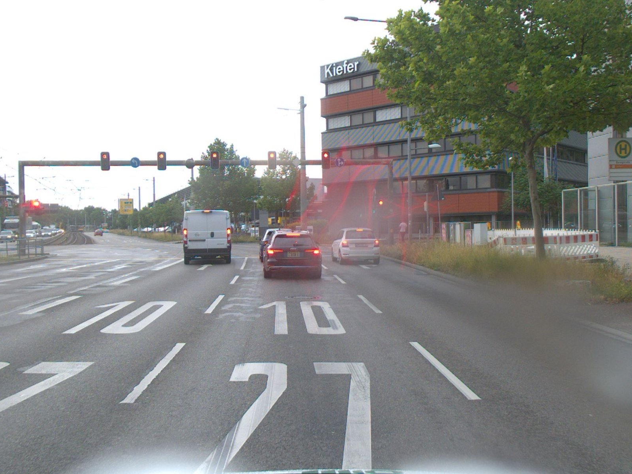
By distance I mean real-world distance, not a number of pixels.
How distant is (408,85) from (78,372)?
13052 millimetres

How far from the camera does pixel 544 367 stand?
716 centimetres

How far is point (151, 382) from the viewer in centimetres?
637

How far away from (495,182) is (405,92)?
48.8 m

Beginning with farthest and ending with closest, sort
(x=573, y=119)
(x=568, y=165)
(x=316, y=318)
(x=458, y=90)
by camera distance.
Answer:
1. (x=568, y=165)
2. (x=458, y=90)
3. (x=573, y=119)
4. (x=316, y=318)

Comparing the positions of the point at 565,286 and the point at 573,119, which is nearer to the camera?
the point at 565,286

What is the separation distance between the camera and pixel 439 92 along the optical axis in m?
16.7

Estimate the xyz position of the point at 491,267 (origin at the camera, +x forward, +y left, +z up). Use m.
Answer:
(17.15, -4.72, -0.78)

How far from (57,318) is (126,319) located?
1.19 m

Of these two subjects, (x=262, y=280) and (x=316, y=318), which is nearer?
(x=316, y=318)

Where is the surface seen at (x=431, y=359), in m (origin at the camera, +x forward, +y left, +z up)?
(7.53, -1.37, -1.38)

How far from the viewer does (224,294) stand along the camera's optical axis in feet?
47.1

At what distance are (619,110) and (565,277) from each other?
14.9 ft

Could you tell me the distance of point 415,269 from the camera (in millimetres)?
22084

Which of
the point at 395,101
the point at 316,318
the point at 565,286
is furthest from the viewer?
the point at 395,101

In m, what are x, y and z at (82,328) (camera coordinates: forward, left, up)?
(9.70, 3.54, -1.33)

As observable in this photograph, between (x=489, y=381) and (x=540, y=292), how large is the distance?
763 cm

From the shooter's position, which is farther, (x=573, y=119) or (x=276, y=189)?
(x=276, y=189)

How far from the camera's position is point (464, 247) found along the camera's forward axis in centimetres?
2394

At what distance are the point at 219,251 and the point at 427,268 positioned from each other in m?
9.59

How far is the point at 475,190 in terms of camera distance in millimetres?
64546

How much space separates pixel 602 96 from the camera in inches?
591

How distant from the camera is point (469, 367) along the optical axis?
7102 millimetres
